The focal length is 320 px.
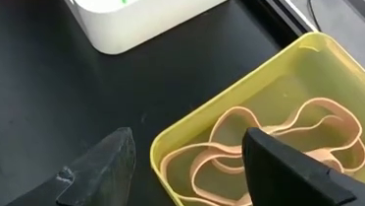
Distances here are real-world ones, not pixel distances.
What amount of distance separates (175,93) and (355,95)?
15.6cm

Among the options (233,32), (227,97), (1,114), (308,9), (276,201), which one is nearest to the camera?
(276,201)

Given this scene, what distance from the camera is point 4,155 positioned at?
10.48 inches

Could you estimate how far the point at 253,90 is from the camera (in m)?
0.296

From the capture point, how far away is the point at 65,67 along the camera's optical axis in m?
0.304

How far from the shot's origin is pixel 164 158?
0.259 meters

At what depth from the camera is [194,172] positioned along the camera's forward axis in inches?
10.11

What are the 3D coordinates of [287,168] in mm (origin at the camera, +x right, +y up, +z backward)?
(25, -16, -80)

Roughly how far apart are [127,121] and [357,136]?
0.654ft

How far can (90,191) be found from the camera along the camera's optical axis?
0.209 ft

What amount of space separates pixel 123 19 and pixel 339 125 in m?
0.210

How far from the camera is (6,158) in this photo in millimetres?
265

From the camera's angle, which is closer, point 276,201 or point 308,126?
point 276,201

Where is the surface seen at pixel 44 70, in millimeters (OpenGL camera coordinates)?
(-134, 31, -300)

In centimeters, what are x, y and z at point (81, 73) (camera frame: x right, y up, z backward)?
(-9.9, 2.9, -30.3)

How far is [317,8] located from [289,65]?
1.315m

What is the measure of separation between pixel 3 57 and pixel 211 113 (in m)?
0.208

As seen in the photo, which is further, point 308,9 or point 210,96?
point 308,9

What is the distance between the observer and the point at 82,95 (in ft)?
0.969

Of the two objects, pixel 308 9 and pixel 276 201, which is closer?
pixel 276 201

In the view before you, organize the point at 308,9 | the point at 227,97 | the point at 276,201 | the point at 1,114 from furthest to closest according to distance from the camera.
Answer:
the point at 308,9
the point at 1,114
the point at 227,97
the point at 276,201

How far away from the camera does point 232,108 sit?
285mm

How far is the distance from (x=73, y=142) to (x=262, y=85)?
181 mm
